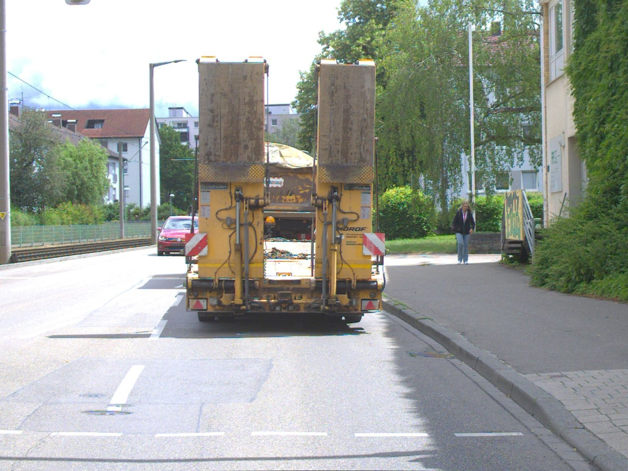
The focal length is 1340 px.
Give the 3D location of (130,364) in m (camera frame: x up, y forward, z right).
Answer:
(-1.35, 14.17, -1.93)

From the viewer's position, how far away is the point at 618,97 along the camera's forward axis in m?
25.6

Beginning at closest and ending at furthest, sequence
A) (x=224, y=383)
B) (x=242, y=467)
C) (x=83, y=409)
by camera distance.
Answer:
1. (x=242, y=467)
2. (x=83, y=409)
3. (x=224, y=383)

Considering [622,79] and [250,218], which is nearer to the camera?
[250,218]

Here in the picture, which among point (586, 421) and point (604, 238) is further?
point (604, 238)

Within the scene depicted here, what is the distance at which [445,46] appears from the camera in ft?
162

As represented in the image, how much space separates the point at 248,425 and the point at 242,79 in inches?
287

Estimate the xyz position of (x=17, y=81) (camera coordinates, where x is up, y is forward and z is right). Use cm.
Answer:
(463, 4066, -895)

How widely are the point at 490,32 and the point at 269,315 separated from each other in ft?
110

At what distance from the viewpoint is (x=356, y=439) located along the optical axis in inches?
373

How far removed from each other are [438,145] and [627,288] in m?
29.8

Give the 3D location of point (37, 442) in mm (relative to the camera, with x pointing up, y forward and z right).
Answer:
(-1433, 9382, -1928)

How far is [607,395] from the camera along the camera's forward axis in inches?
422

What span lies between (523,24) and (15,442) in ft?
145

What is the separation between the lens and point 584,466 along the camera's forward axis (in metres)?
8.51

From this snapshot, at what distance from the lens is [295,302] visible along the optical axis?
1706 centimetres

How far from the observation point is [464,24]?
49.4 m

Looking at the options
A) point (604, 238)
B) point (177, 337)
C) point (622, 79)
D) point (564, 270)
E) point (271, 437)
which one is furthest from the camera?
point (622, 79)

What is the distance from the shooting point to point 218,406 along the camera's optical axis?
1119cm

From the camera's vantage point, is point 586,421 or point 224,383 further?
point 224,383

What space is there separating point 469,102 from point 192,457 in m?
43.6

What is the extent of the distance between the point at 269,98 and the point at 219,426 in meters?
7.10

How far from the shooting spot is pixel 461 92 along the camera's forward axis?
4818cm
